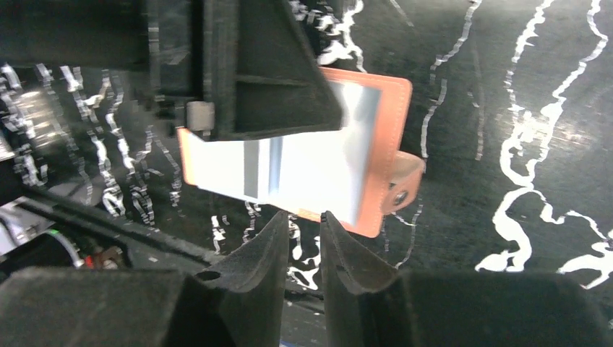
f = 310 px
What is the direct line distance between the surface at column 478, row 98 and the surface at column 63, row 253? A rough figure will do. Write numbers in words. Forty-six centimetres
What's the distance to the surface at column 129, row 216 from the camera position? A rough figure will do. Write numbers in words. Thirty-three centimetres
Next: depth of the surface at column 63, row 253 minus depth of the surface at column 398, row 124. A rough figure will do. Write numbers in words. Twenty-one centimetres
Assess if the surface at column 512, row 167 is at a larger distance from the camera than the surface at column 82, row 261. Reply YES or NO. NO
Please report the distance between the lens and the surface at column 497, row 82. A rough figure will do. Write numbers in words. Fifteen centimetres
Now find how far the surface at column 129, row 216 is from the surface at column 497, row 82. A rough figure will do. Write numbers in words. Thirty-five centimetres
